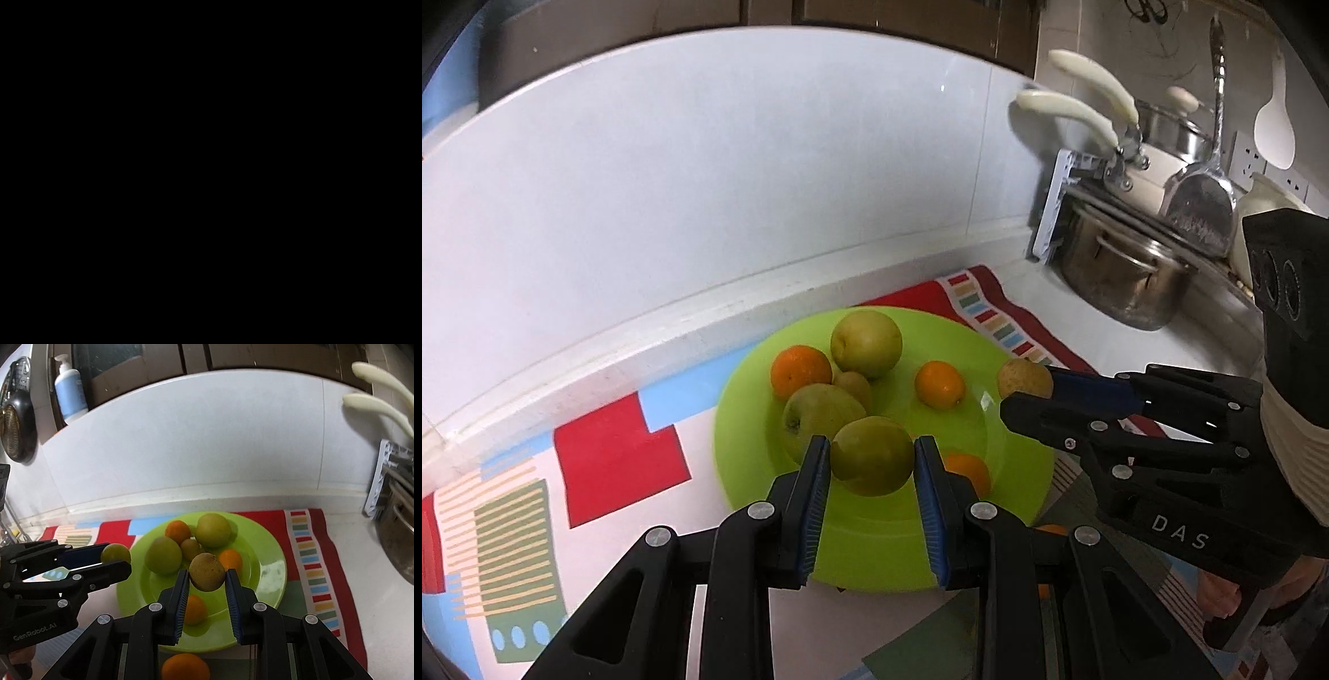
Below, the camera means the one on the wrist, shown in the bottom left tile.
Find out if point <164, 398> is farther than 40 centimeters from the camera No
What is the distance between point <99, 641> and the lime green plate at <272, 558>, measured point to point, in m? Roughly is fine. 0.20
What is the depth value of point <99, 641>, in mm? 46
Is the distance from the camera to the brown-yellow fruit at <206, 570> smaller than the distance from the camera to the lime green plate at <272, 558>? Yes
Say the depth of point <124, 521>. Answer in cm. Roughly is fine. 33
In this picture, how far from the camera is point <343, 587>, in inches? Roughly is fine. 6
